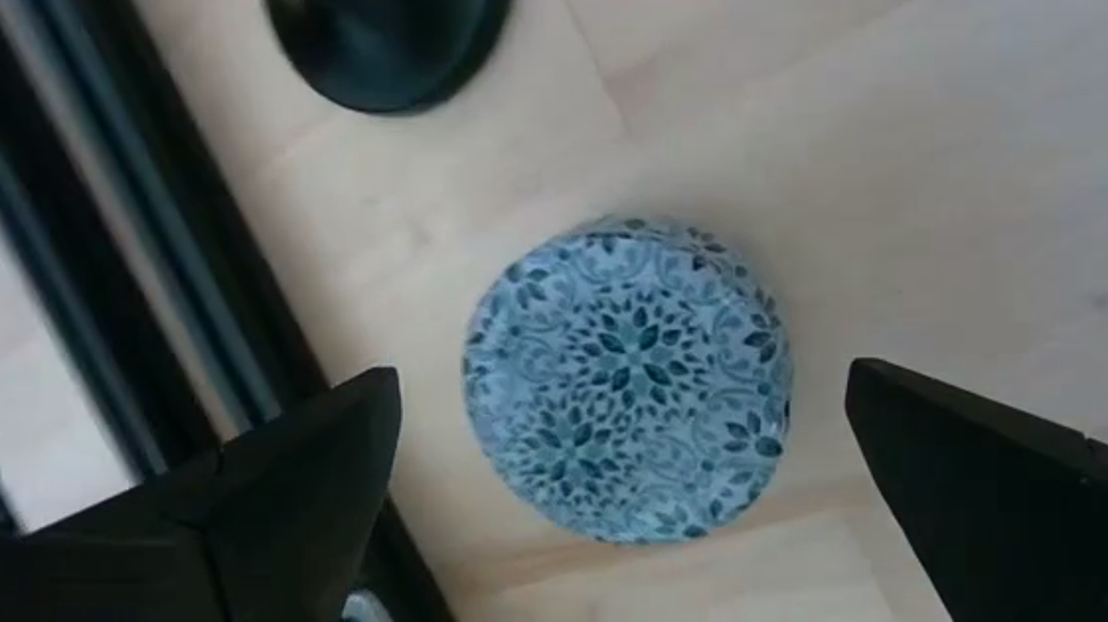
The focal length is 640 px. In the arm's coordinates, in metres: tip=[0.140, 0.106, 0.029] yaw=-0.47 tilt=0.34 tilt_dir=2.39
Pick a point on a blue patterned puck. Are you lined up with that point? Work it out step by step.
Blue patterned puck: at (631, 376)
Going straight down, the gripper lands at: (636, 356)
Gap right in the picture ≈ -0.001 m
Gap up in the picture ≈ -0.004 m
Picture right, in the arm's axes = (cos(yaw), sin(yaw)) = (cos(-0.47), sin(-0.47)) = (0.892, -0.453)
Picture up, in the arm's axes = (-sin(yaw), cos(yaw)) = (0.453, 0.892)
Move = gap right × picture right + gap up × picture up = -0.001 × (0.892, -0.453) + (-0.004) × (0.453, 0.892) = (-0.003, -0.003) m
New position = tip + move = (0.140, 0.106) + (-0.003, -0.003) = (0.137, 0.103) m
Distance to move = √((-0.003)² + (-0.003)²) = 0.004 m
Lined up (within 0.02 m)? 0.004 < 0.02, so yes
